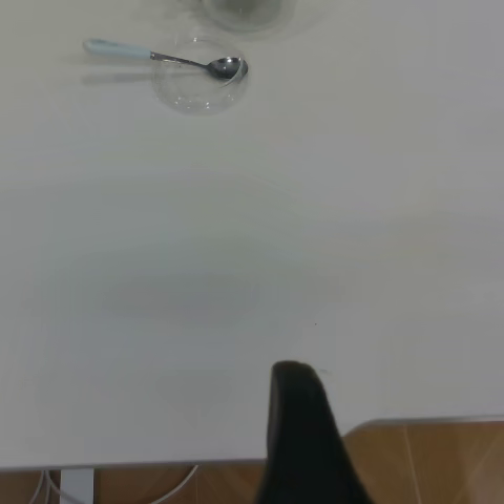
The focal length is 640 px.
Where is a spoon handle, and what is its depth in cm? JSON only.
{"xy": [103, 47], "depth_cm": 59.4}
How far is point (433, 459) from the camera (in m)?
1.22
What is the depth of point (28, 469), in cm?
44.4
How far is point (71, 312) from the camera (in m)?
0.49
